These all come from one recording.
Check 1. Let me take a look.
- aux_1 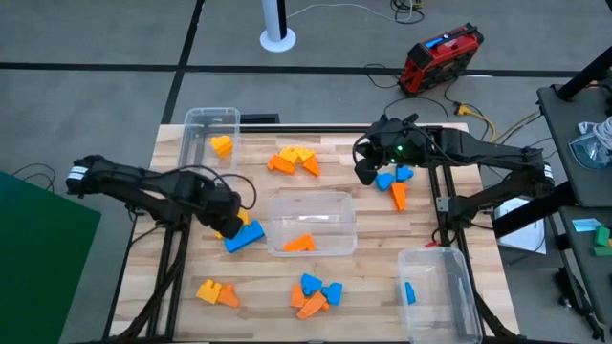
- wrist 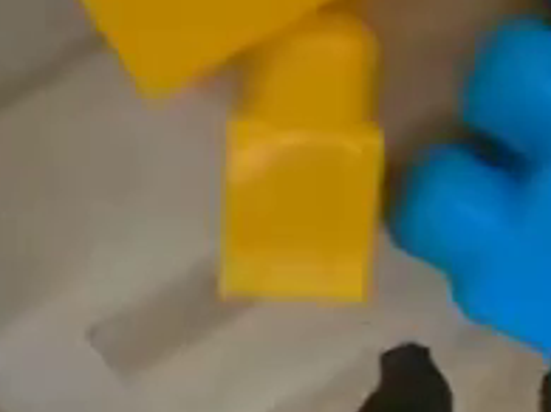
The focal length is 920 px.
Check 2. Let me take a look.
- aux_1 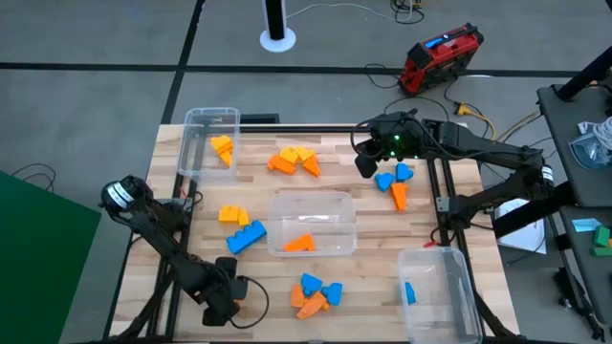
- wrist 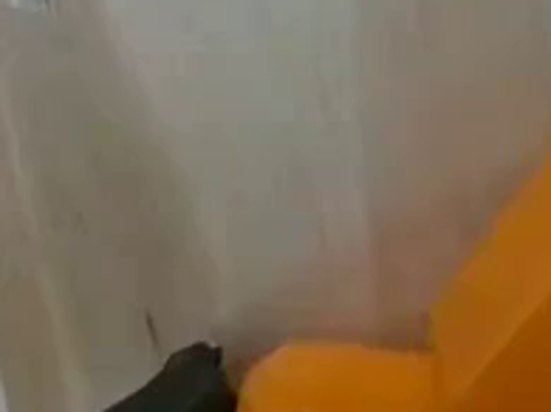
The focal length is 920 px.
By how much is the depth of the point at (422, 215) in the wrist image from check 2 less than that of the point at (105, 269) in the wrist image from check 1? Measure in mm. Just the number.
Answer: 120
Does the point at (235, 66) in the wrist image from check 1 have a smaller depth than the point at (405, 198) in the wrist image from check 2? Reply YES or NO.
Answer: NO.
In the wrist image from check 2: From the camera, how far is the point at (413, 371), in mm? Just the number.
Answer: 94
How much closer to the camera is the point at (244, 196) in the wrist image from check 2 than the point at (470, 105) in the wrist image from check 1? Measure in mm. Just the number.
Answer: 84
